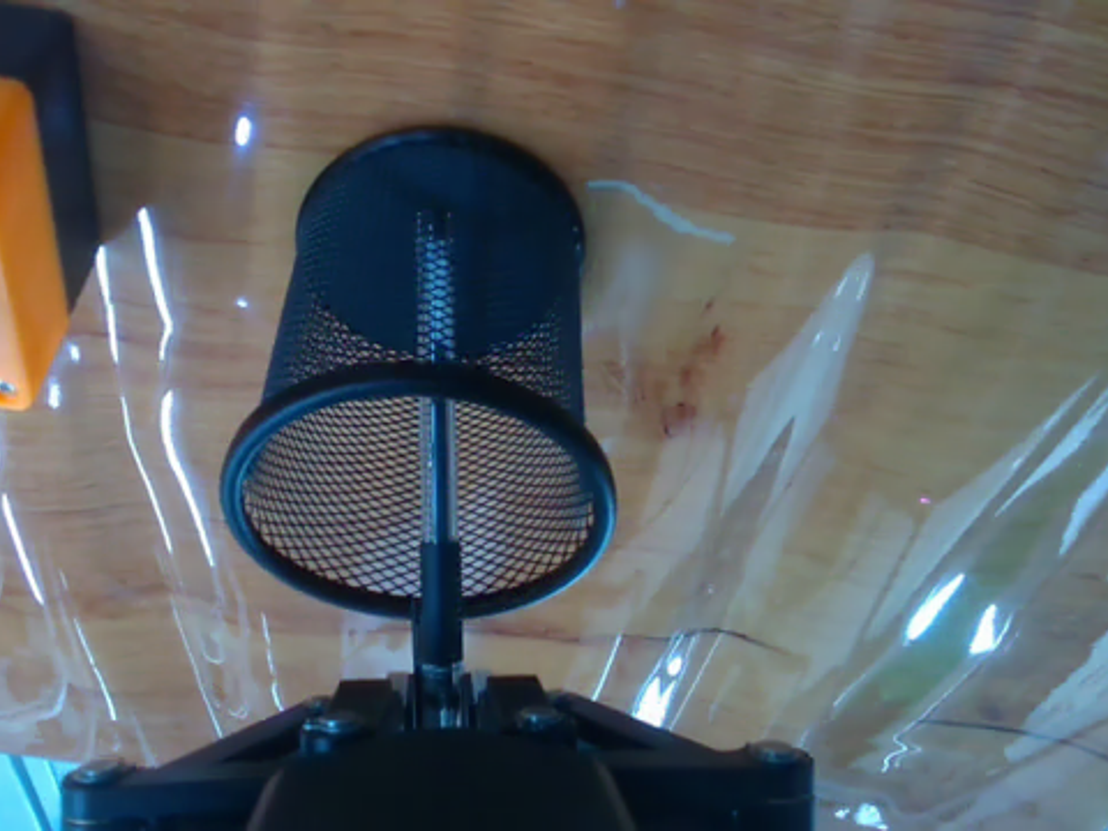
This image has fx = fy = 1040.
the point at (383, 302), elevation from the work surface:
0.06 m
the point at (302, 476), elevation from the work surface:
0.08 m
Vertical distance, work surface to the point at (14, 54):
0.02 m
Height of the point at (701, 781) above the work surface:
0.18 m
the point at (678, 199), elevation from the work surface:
0.00 m
